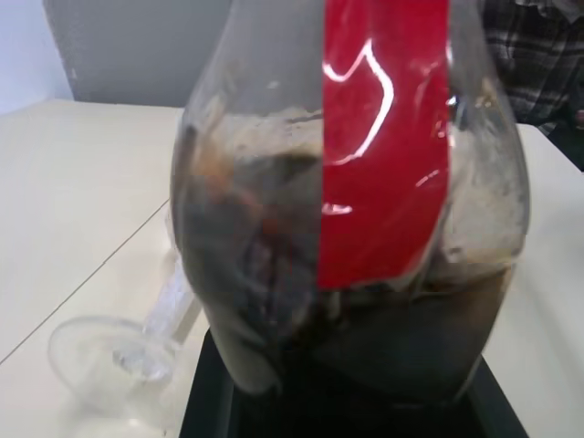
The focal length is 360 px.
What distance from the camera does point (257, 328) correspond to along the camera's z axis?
68mm

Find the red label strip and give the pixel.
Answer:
(383, 137)

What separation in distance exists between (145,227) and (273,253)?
0.26 meters

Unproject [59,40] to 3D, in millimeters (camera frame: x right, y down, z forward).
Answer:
(-434, -343, 669)

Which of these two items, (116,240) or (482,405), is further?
(116,240)

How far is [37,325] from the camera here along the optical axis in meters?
0.21

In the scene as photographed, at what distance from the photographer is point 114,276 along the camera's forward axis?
254mm

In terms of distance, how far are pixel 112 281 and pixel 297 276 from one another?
22.0cm

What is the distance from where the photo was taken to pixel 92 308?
0.22 metres

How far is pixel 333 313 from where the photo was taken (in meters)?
0.07

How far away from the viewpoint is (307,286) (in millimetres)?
67

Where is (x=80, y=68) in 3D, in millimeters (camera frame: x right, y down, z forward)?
(-404, -297, 685)

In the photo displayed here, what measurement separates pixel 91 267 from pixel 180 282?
9.5 cm

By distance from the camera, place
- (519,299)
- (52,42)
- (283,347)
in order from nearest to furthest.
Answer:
(283,347) → (519,299) → (52,42)

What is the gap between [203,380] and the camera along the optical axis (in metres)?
0.07

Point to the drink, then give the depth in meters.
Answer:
(364,357), 0.068 meters

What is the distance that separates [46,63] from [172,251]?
61.3cm

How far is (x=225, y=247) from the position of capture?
0.242 ft

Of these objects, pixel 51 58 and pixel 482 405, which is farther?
pixel 51 58
